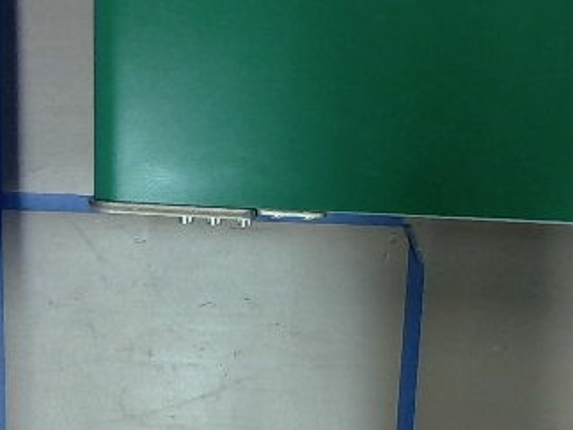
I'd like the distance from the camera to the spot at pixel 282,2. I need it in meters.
0.386 meters.
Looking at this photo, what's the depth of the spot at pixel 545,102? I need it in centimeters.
38.2 centimeters.
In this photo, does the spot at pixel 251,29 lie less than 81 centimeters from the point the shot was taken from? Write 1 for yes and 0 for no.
1
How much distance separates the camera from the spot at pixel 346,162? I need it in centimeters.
39.1 centimeters.
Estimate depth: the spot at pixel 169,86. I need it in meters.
0.394 meters.
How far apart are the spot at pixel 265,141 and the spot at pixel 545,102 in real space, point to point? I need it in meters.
0.133 meters.
